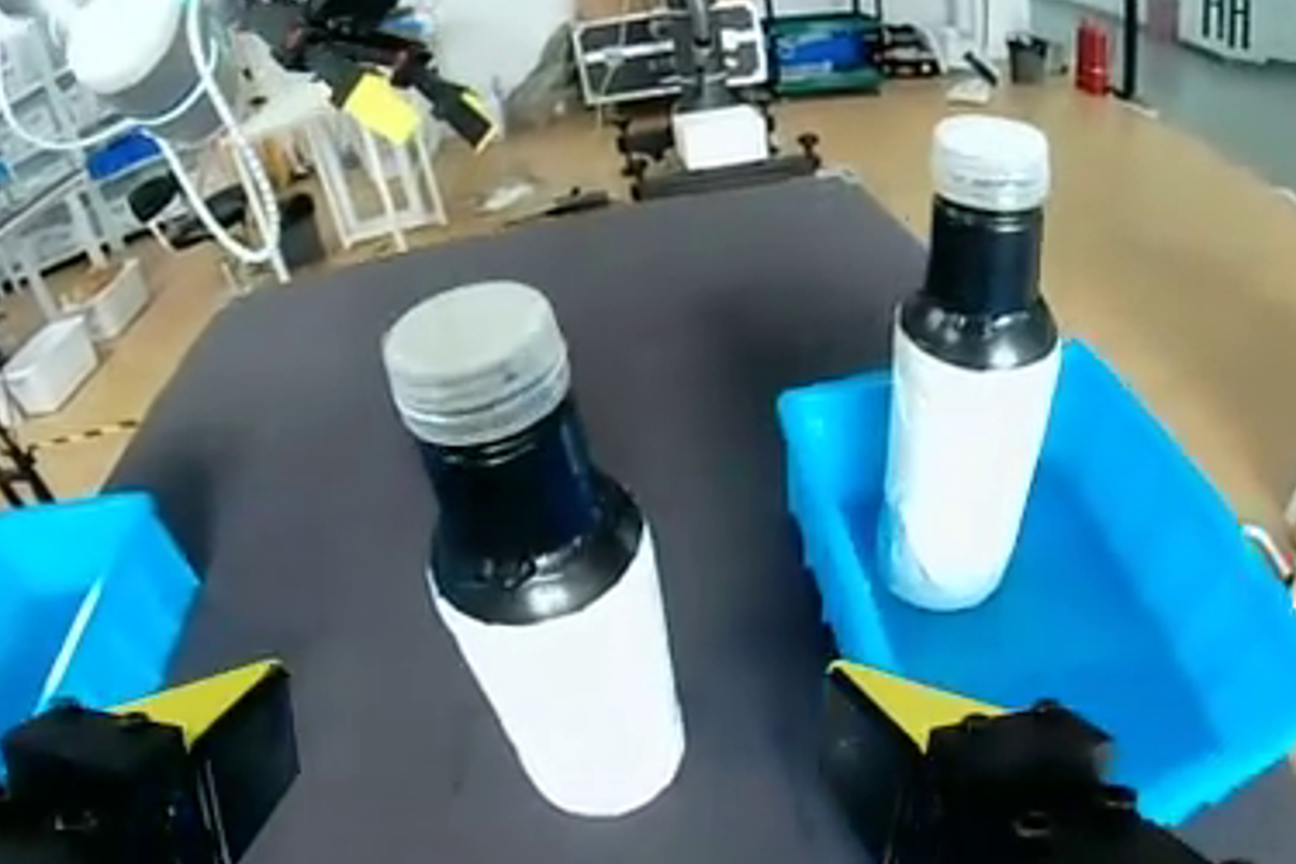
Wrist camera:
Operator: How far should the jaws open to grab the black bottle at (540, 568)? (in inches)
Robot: 2.4
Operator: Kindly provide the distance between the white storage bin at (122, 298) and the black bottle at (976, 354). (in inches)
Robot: 133.4
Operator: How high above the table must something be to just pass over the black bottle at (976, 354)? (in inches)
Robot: 8.0
